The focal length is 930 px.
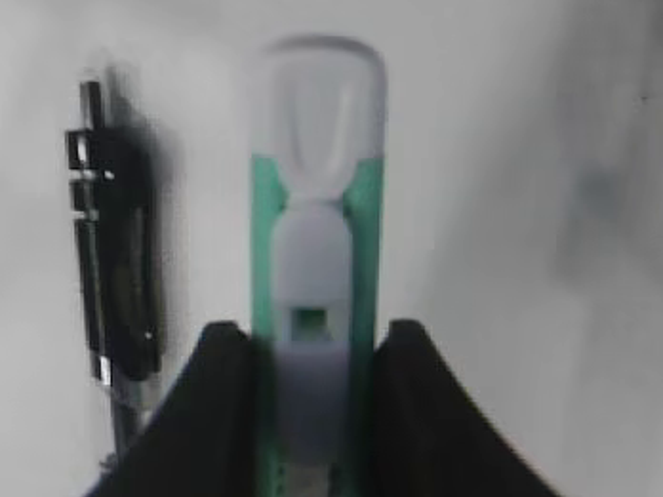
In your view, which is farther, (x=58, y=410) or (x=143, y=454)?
(x=58, y=410)

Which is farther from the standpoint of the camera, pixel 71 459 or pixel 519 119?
pixel 71 459

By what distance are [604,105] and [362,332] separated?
86 millimetres

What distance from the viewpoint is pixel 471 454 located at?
3.44 inches

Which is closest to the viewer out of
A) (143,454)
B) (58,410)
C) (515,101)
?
(143,454)

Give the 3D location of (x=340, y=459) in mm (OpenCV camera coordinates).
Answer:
(1, 24, 109)

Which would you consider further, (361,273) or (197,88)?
(197,88)

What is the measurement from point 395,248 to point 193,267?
0.04 metres

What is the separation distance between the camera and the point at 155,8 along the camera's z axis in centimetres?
17.3

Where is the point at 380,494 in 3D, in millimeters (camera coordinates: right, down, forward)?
(5, 27, 107)

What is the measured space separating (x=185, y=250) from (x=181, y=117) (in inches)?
1.04

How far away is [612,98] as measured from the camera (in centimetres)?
16.9

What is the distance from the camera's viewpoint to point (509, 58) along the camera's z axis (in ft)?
0.56

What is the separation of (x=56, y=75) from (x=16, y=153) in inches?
0.70

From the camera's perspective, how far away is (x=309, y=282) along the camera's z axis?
10.3 cm

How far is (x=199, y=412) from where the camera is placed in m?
0.09

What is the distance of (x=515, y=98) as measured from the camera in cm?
17.1

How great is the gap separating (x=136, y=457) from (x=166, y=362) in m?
0.10

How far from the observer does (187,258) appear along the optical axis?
0.604 feet

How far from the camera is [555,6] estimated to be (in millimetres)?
166

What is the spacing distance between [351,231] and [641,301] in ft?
0.30

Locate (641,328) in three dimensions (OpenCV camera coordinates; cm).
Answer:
(5.8, 1.5, 17.9)

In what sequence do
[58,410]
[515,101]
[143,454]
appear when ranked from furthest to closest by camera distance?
[58,410]
[515,101]
[143,454]
